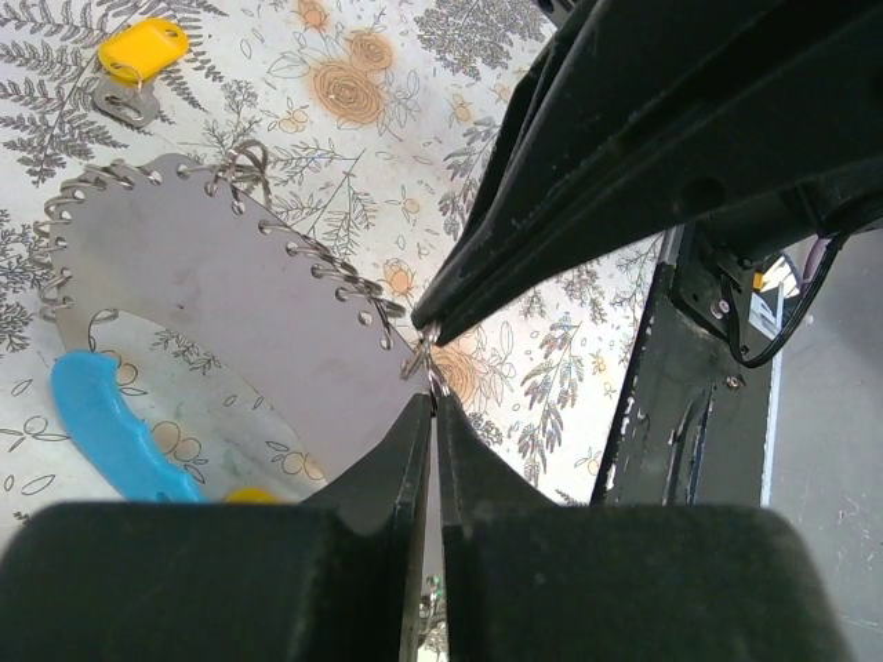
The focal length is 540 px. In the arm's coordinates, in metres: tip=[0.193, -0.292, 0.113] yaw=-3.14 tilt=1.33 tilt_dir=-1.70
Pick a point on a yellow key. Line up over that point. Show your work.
Yellow key: pixel (133, 55)
Spot straight below the gripper: (326, 466)
Offset right in the picture: about -0.112 m
Offset up in the picture: about 0.175 m
Picture right, in the arm's axes = (cos(yaw), sin(yaw)) = (cos(-3.14), sin(-3.14)) = (-1.000, -0.002)
Picture up, in the arm's axes = (-sin(yaw), cos(yaw)) = (0.002, -1.000)
Move = offset right * picture right + offset up * picture up = -0.112 * (-1.000, -0.002) + 0.175 * (0.002, -1.000) = (0.112, -0.175) m
Target = tip + move = (0.193, -0.292) + (0.112, -0.175) = (0.305, -0.467) m
Length of the move = sqrt(0.112^2 + (-0.175)^2) = 0.208 m
Lined up to begin with (within 0.02 m)? 0.208 >= 0.02, so no
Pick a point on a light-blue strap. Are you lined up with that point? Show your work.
Light-blue strap: pixel (102, 426)
Spot straight below the gripper: (326, 466)
Offset right in the picture: about -0.085 m
Offset up in the picture: about 0.004 m
Picture right, in the arm's axes = (cos(yaw), sin(yaw)) = (cos(-3.14), sin(-3.14)) = (-1.000, -0.002)
Picture up, in the arm's axes = (-sin(yaw), cos(yaw)) = (0.002, -1.000)
Move = offset right * picture right + offset up * picture up = -0.085 * (-1.000, -0.002) + 0.004 * (0.002, -1.000) = (0.085, -0.004) m
Target = tip + move = (0.193, -0.292) + (0.085, -0.004) = (0.278, -0.296) m
Length of the move = sqrt(0.085^2 + (-0.004)^2) = 0.085 m
Lined up (within 0.02 m)? 0.085 >= 0.02, so no
